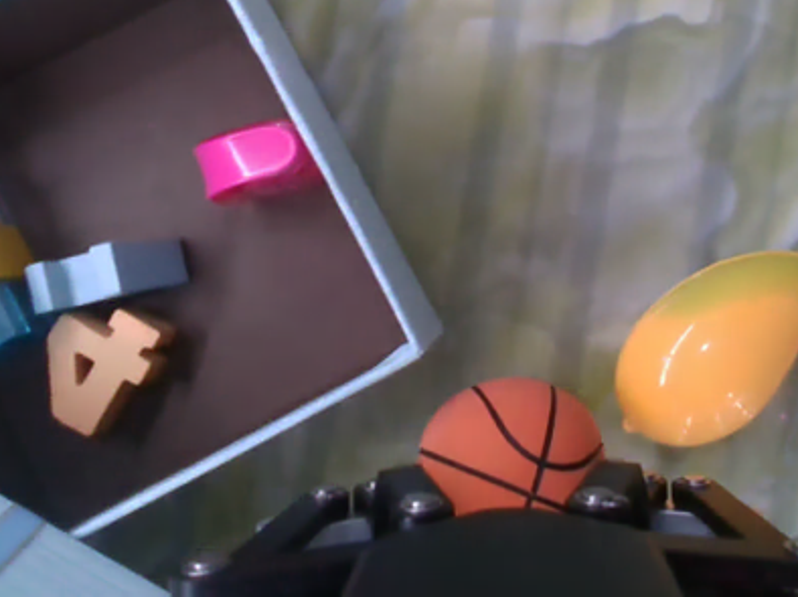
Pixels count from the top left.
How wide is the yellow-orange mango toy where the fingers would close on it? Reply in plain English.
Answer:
It's about 4.6 cm across.
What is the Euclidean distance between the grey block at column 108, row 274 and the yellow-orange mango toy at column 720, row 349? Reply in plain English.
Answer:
Straight line: 18.8 cm.
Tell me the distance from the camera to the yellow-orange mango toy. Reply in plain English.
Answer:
Estimated at 28.1 cm.
